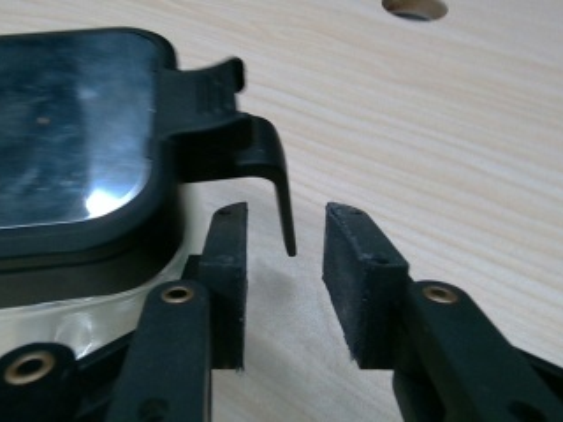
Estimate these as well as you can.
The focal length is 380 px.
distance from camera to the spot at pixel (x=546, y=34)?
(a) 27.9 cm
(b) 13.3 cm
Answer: (a) 27.9 cm
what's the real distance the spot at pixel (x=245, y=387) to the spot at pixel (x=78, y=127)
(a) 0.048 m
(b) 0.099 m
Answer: (b) 0.099 m
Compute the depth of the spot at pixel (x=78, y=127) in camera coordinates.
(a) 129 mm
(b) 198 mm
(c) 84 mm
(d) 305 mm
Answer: (c) 84 mm
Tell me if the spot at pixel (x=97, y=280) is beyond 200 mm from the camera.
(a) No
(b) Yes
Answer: (a) No
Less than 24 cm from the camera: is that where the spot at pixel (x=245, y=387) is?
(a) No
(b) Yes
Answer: (b) Yes
